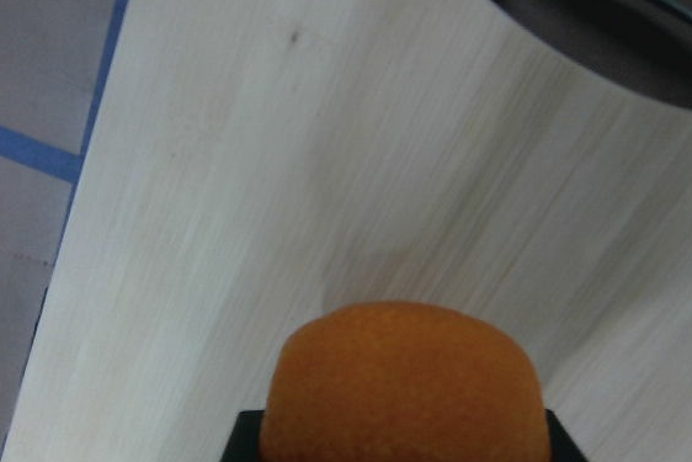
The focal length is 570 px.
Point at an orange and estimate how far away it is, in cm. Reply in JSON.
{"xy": [405, 419], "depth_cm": 12.7}
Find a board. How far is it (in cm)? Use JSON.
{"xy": [331, 132], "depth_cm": 18.0}
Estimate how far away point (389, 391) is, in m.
0.13
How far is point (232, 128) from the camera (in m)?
0.18
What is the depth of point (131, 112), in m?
0.18
